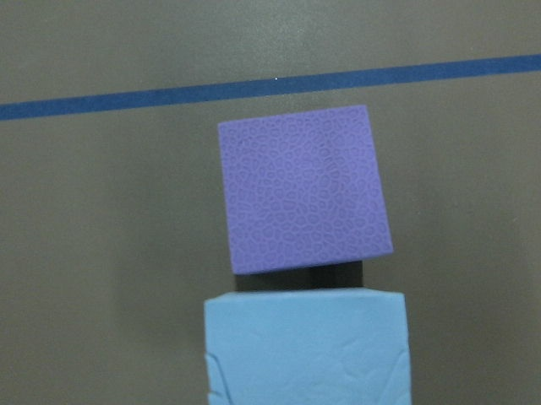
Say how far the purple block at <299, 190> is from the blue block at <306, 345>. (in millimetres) roughly 56 millimetres
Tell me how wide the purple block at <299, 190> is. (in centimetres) Best guess: 6.0 centimetres.
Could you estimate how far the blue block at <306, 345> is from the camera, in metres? It's about 0.126 metres away.
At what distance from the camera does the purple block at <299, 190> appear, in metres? Close to 0.149 metres.
